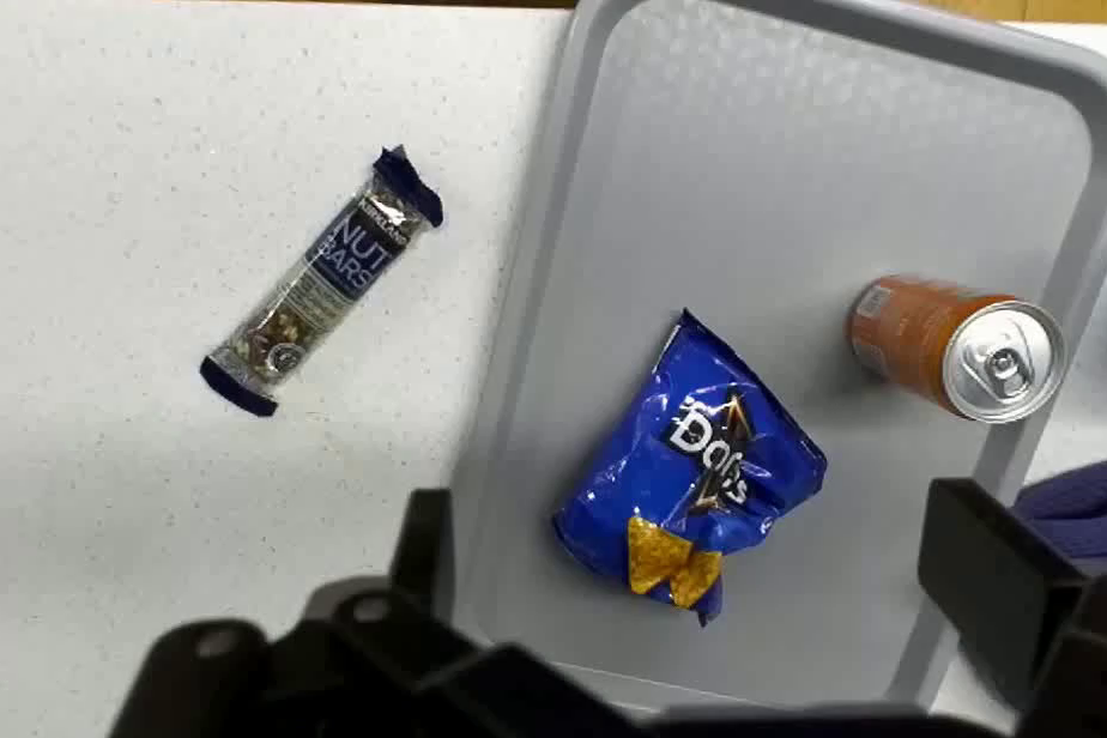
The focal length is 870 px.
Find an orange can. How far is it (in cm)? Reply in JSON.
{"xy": [966, 345], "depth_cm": 37.7}
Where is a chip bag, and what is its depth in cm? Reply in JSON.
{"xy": [705, 465], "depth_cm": 44.9}
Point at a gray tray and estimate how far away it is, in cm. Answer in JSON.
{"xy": [800, 145], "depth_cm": 45.3}
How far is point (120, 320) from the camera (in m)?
0.469
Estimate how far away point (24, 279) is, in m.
0.462
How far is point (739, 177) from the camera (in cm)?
45.6
